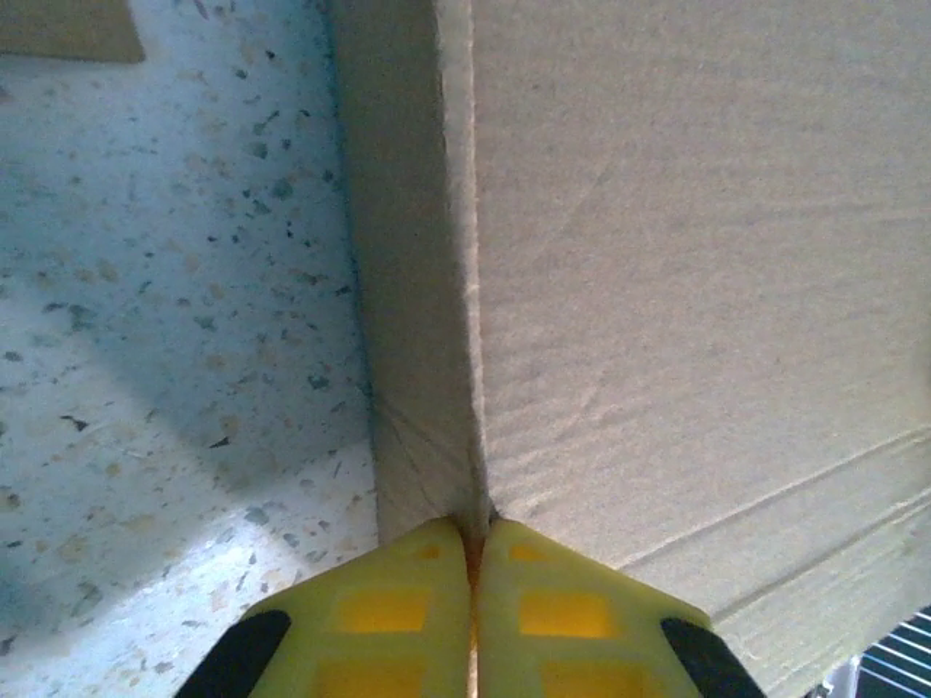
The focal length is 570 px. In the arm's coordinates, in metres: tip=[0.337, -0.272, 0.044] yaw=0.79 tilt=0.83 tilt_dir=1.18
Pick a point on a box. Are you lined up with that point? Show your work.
Box: pixel (685, 291)
Going straight down, the gripper lands at: (386, 509)
Offset right in the picture ≈ 0.101 m
Offset up in the picture ≈ 0.036 m
Picture right, in the arm's axes = (cos(yaw), sin(yaw)) = (cos(0.79), sin(0.79)) = (0.704, 0.710)
Picture up, in the arm's axes = (-sin(yaw), cos(yaw)) = (-0.710, 0.704)
Move = offset right × picture right + offset up × picture up = 0.101 × (0.704, 0.710) + 0.036 × (-0.710, 0.704) = (0.046, 0.097) m
Goal = tip + move = (0.337, -0.272) + (0.046, 0.097) = (0.383, -0.175) m
Distance to move = √(0.046² + 0.097²) = 0.107 m
Lined up (within 0.02 m)? 0.107 ≥ 0.02, so no
